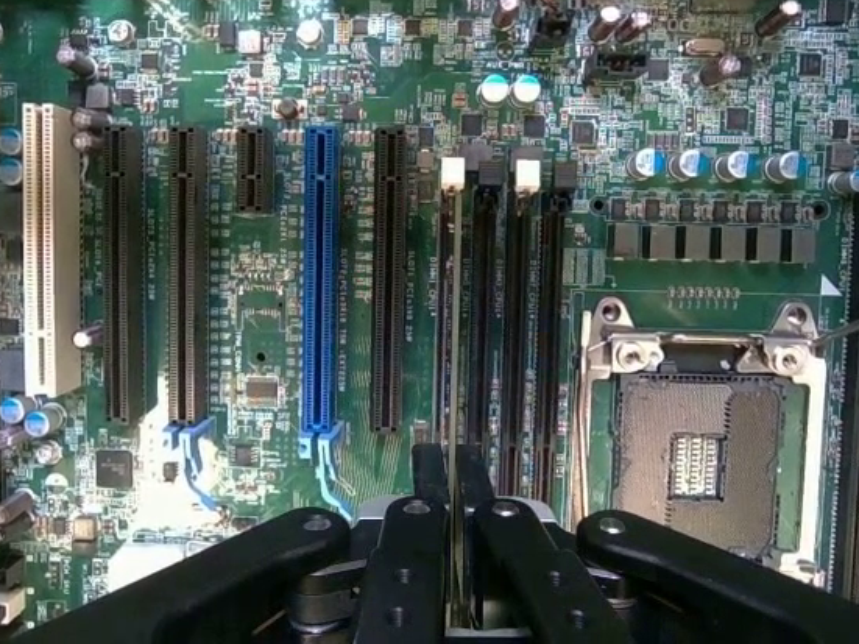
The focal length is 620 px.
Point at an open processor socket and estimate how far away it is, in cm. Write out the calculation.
Position in the image: (697, 442)
Edge pixels: (574, 437), (823, 443)
Apparent size = √((823 − 574)² + (443 − 437)²) = 249 px
Real size ≈ 7.8 cm
Distance from the camera = focal length × real size ÷ apparent size = 620 × 7.8 ÷ 249 = 19.4 cm
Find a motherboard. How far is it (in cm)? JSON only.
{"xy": [293, 318], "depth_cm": 19.2}
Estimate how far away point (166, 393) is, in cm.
19.4
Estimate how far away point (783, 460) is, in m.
0.187
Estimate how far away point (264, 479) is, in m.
0.194
